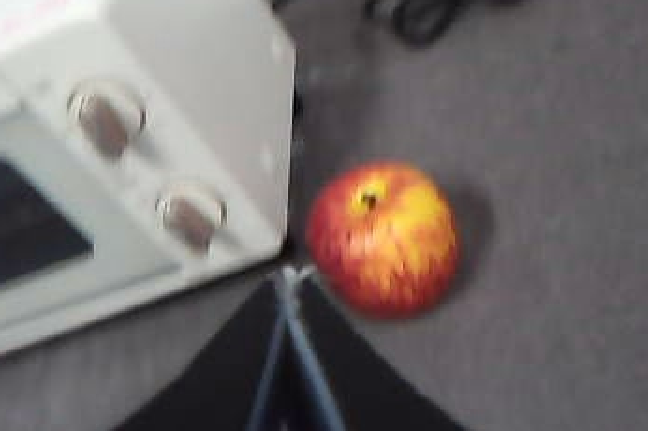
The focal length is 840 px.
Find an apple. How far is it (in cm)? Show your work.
Position in the image: (381, 222)
Opposite edges: (350, 170), (420, 309)
Size in the image = √((420 - 350)² + (309 - 170)²) = 156 px
Actual size ≈ 7.7 cm
Distance = focal length · actual size / size in the image = 840 · 7.7 / 156 = 41.5 cm
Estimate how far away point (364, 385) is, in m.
0.093
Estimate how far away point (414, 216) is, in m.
0.400
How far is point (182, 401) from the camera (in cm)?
8.9
